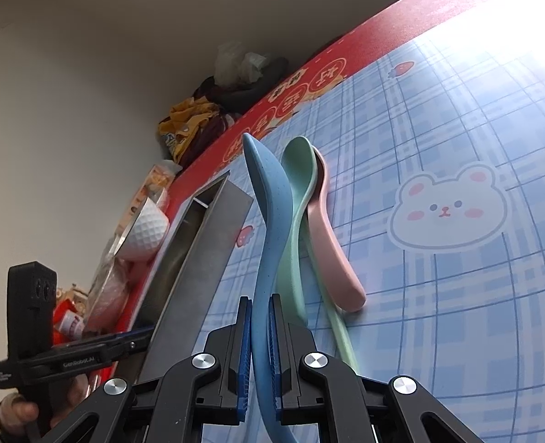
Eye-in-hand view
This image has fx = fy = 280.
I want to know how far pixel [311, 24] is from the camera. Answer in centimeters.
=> Its depth is about 95.5 centimeters.
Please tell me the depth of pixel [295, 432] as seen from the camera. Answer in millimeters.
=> 110 millimeters or so.
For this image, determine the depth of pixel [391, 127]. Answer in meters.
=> Somewhere near 0.188 meters.
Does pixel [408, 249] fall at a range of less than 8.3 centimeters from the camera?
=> no
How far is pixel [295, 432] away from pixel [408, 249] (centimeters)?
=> About 10.6 centimeters.
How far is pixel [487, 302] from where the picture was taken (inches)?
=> Looks like 3.2 inches.
